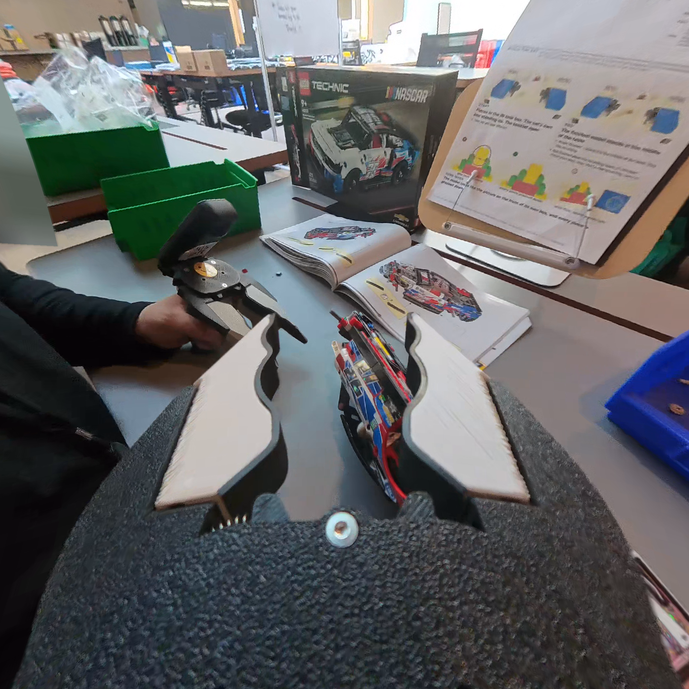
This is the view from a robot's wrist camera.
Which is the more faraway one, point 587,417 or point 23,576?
Of point 587,417 and point 23,576, the one farther from the camera is point 587,417.
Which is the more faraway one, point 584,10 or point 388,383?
Of point 584,10 and point 388,383, the one farther from the camera is point 584,10.
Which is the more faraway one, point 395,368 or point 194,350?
Of point 395,368 and point 194,350, the one farther from the camera is point 194,350.
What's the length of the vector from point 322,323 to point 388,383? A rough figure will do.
The real-world distance between point 322,323 and point 388,383 is approximately 24 centimetres.
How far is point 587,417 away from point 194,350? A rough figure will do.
Taking depth into account, point 587,417 and point 194,350 are 51 centimetres apart.
